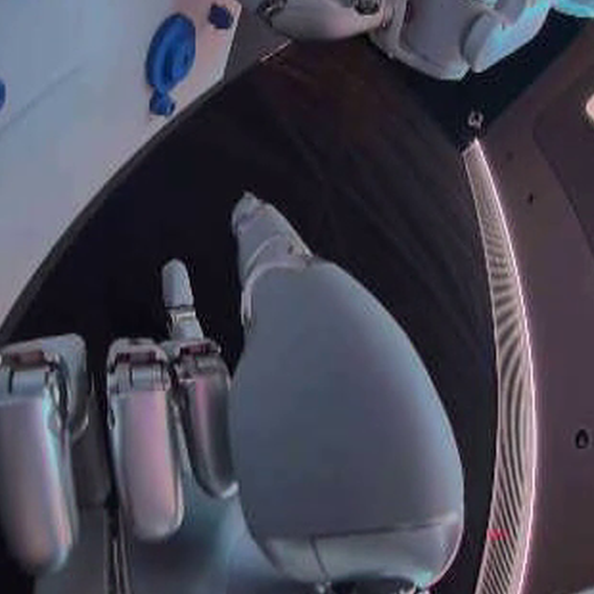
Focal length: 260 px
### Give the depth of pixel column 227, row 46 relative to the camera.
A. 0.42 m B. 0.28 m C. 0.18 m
B

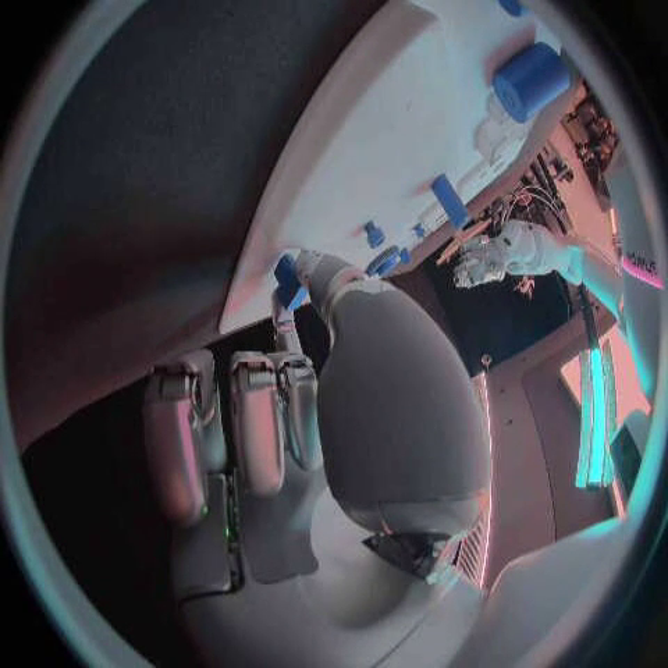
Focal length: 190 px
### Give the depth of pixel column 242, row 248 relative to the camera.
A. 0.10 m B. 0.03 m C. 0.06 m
A

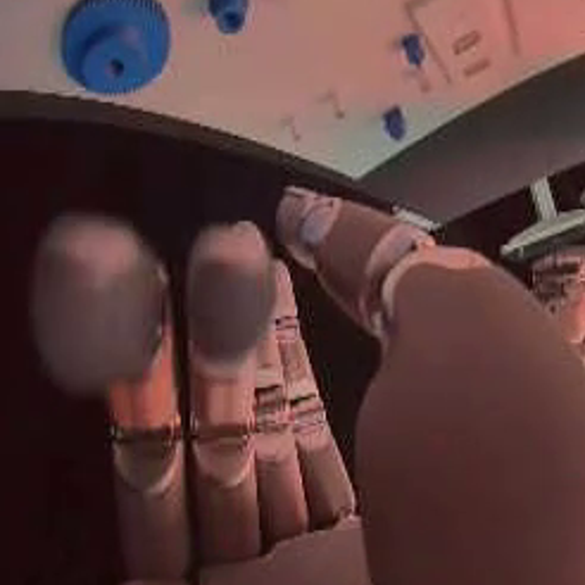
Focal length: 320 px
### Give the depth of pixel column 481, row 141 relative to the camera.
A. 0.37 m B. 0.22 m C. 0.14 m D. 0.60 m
A

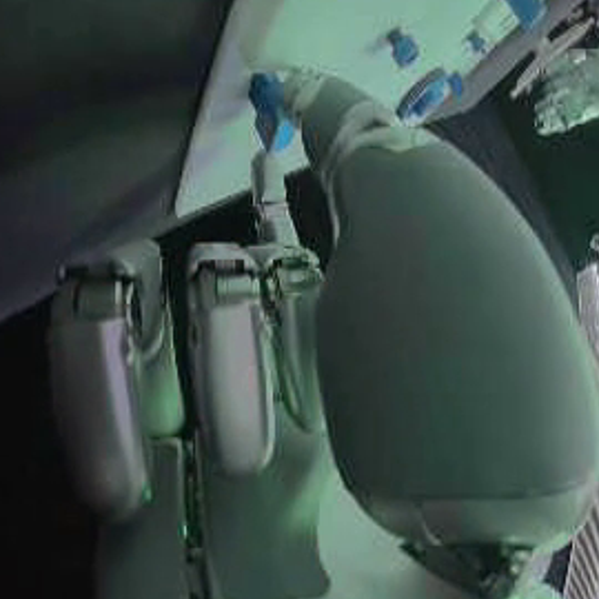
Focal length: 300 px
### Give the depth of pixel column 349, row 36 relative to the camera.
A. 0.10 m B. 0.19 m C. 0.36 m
A

